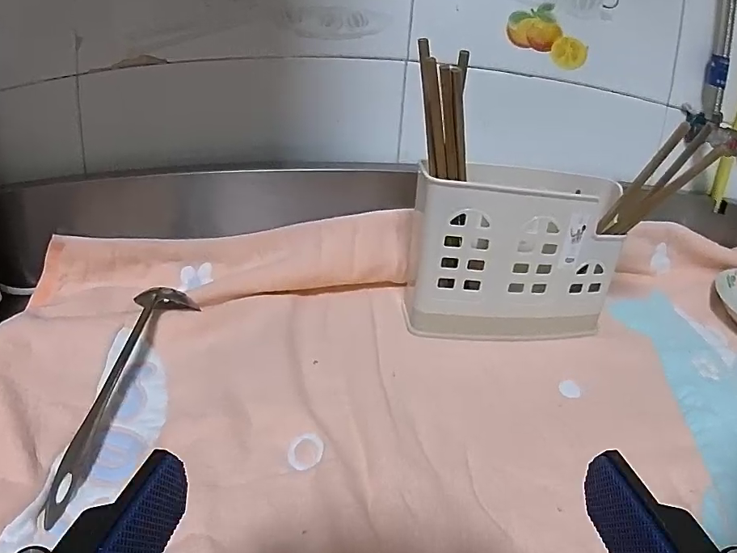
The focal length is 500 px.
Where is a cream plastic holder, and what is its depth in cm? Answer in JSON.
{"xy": [512, 257], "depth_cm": 40.0}
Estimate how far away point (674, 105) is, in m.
0.499
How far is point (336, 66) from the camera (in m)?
0.430
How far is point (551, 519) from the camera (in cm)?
27.7
